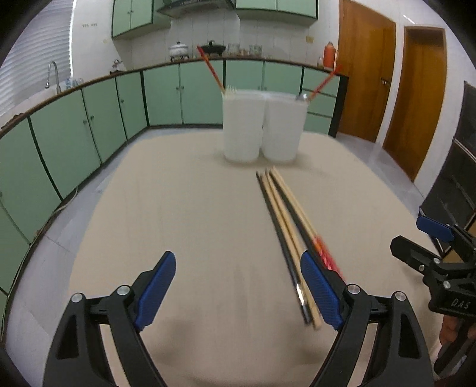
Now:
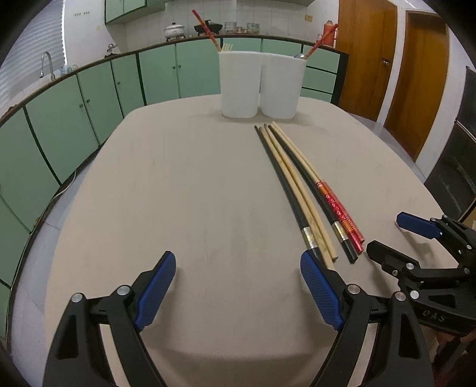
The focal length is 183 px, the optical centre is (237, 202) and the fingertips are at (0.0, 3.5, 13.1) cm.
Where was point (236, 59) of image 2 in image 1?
[240, 105]
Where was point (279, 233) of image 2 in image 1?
[274, 290]
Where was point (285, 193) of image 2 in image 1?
[282, 251]
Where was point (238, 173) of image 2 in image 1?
[240, 229]
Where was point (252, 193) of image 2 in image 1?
[252, 252]
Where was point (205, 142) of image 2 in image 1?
[209, 191]
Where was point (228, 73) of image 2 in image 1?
[231, 117]
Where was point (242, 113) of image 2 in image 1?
[243, 156]
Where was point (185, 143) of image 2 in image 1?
[191, 191]
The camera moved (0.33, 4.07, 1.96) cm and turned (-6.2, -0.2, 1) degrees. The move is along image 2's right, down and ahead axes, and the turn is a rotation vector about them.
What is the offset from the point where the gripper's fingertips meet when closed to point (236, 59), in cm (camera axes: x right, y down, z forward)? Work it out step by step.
Same point in image 1: (240, 105)
Lens distortion: too large to triangulate
Depth by eye ≈ 21.4 cm
Right of the camera ≈ -0.1 cm
Down from the camera ≈ -21.6 cm
From the fingertips = (right, down, depth) - fingertips = (-0.1, -21.6, 21.4) - (0.0, 3.5, 13.1) = (-0.1, -25.1, 8.3) cm
If I closed now, would that point be between the fingertips? no
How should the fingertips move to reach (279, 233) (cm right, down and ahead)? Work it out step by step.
Same point in image 1: (274, 290)
Lens distortion: too large to triangulate
Depth by eye ≈ 14.8 cm
Right of the camera = (x - centre x) · depth / focal length = (279 - 237) · 14.8 / 183 = 3.4 cm
Down from the camera = (y - centre y) · depth / focal length = (233 - 202) · 14.8 / 183 = 2.5 cm
From the fingertips = (right, down, depth) - fingertips = (3.4, 2.5, 14.8) - (0.0, 3.5, 13.1) = (3.4, -1.0, 1.7) cm
If I closed now, would that point be between the fingertips? no
